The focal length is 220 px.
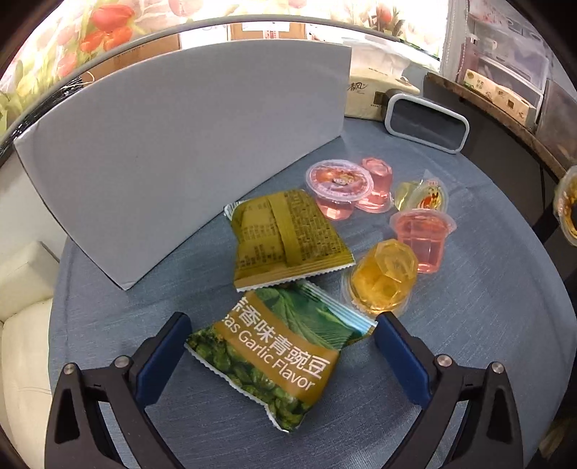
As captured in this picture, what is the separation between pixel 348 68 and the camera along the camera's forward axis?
176 mm

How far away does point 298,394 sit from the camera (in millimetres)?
77

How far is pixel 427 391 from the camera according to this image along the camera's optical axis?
0.053 m

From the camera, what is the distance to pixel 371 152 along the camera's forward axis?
228 mm

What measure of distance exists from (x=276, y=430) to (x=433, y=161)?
1.070 ft

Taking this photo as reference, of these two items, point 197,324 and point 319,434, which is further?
point 197,324

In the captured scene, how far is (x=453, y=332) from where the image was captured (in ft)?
0.347

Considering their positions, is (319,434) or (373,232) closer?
(319,434)

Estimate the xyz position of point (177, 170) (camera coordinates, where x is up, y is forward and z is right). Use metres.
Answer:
(0.046, 0.112, -0.062)

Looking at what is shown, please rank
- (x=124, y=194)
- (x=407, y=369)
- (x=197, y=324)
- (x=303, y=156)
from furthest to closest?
(x=303, y=156), (x=197, y=324), (x=124, y=194), (x=407, y=369)

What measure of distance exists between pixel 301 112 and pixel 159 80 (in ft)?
0.426

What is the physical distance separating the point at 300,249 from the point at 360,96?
0.291m

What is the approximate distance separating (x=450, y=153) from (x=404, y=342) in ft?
1.093

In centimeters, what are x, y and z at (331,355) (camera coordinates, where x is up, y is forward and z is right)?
(-4.6, 8.7, 2.0)

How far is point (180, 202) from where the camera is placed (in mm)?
127

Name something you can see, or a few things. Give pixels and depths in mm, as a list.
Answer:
- green pea packet (274, 355): 86 mm
- olive-yellow packet (287, 238): 119 mm
- upside-down orange jelly cup (382, 280): 106 mm
- pink jelly cup (422, 240): 120 mm

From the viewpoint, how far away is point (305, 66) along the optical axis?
13.4cm

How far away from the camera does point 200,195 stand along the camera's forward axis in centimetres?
13.8
